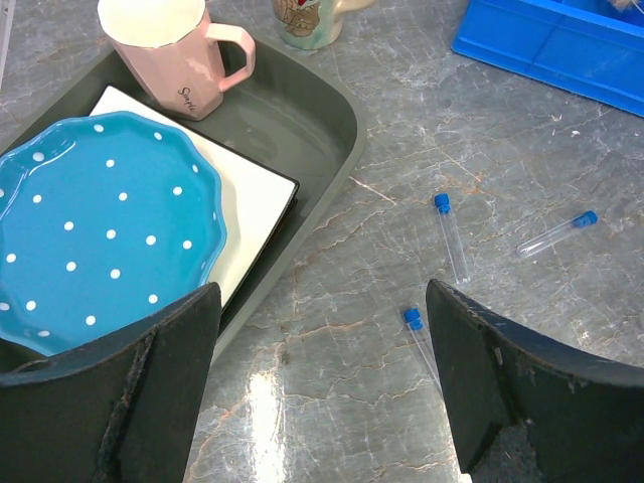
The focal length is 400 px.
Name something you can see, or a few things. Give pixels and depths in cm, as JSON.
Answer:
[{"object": "grey tray", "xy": [333, 121], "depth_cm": 37.7}]

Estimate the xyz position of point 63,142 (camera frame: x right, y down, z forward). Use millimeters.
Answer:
(-220, -84, 325)

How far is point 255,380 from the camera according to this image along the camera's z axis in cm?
32.8

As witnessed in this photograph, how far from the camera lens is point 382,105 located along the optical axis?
1.366 feet

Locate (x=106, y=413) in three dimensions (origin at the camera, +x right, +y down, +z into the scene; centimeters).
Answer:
(-4.1, 3.2, 7.2)

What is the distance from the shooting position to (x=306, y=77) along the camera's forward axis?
14.29 inches

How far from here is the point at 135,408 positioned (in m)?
0.083

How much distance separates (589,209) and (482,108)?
14.8cm

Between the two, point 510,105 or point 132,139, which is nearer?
point 132,139

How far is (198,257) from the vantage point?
308 mm

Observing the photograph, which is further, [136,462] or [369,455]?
[369,455]

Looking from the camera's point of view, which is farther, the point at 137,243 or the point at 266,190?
the point at 266,190

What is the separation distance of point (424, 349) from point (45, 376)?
1.013ft

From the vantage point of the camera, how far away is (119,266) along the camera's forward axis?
0.307 metres

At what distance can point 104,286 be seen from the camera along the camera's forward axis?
0.993 feet

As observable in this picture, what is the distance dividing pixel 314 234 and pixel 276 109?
0.143 meters

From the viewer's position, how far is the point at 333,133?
38.6 centimetres

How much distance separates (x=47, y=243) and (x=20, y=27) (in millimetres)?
310
